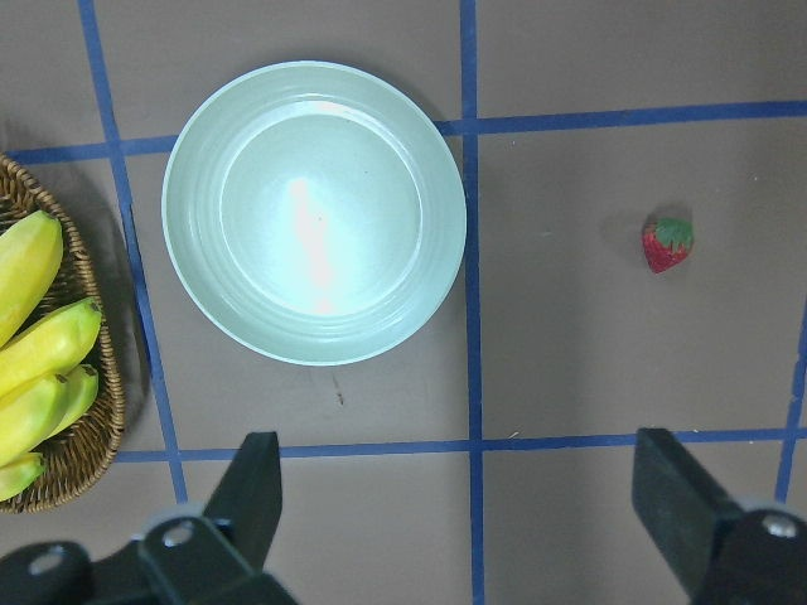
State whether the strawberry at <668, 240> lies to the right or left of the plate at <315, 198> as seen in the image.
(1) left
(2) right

2

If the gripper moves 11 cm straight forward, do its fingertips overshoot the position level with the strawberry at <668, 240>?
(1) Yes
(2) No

2

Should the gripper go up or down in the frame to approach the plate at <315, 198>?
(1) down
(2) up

2

